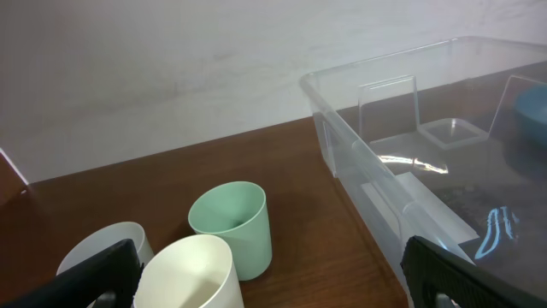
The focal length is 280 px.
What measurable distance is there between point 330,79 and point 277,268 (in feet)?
0.95

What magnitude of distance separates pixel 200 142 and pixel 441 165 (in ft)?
1.57

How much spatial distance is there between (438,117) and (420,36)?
0.716 feet

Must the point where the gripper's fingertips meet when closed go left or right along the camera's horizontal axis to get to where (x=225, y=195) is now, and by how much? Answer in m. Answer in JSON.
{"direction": "left", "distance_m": 0.053}

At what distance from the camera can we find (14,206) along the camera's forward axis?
561 mm

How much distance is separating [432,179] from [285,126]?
330 mm

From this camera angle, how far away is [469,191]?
0.33 metres

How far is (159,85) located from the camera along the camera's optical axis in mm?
569

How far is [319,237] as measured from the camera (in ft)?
1.07

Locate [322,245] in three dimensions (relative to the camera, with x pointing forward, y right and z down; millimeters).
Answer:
(315, 55, 103)

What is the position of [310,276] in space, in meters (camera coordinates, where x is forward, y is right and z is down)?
(0.284, 0.038, 0.125)

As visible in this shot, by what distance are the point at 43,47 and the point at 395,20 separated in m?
0.69

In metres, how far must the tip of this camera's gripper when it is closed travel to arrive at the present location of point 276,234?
0.26

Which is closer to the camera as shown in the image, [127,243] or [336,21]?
[127,243]

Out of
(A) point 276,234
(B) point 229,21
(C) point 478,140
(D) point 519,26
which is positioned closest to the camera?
(A) point 276,234

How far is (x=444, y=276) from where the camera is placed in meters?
0.07

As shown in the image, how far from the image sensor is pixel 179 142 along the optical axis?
63.1cm

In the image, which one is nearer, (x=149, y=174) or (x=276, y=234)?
(x=276, y=234)

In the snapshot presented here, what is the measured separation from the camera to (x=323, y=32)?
558 mm

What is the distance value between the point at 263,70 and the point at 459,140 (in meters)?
0.38

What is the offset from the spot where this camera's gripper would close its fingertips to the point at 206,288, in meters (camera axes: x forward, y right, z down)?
(0.167, -0.063, 0.093)

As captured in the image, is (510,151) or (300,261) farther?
(510,151)

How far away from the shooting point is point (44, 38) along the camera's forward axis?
1.676 ft

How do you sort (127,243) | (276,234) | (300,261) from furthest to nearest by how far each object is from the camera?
1. (276,234)
2. (300,261)
3. (127,243)

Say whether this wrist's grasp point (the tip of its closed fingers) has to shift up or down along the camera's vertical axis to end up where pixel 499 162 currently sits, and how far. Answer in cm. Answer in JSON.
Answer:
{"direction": "up", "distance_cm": 2.5}

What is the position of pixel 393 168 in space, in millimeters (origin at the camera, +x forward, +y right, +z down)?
(399, 172, 19)

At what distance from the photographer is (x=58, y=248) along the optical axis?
412 millimetres
